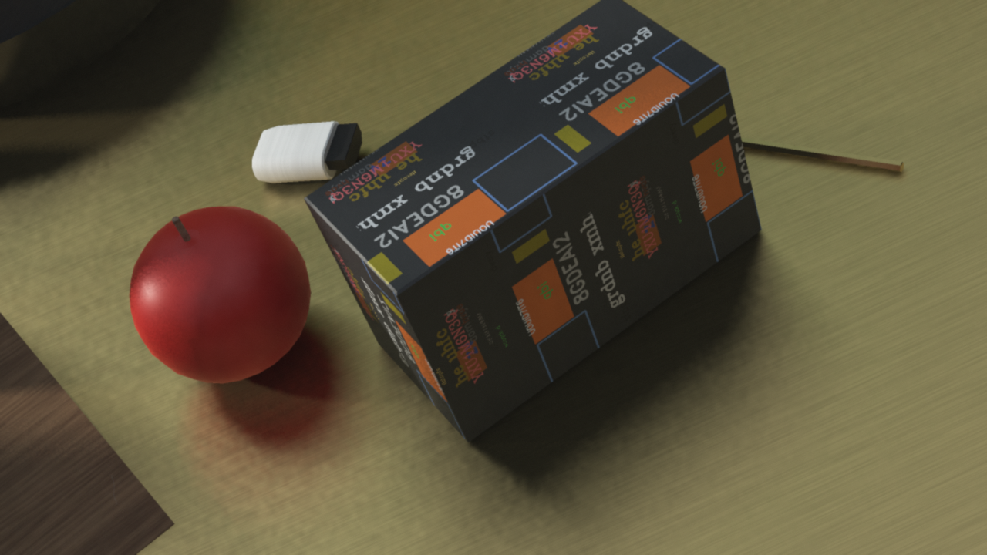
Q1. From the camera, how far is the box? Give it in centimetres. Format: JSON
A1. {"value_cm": 48.6}

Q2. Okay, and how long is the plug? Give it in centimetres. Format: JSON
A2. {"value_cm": 4.3}

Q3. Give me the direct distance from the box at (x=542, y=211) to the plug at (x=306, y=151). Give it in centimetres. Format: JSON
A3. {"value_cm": 16.9}

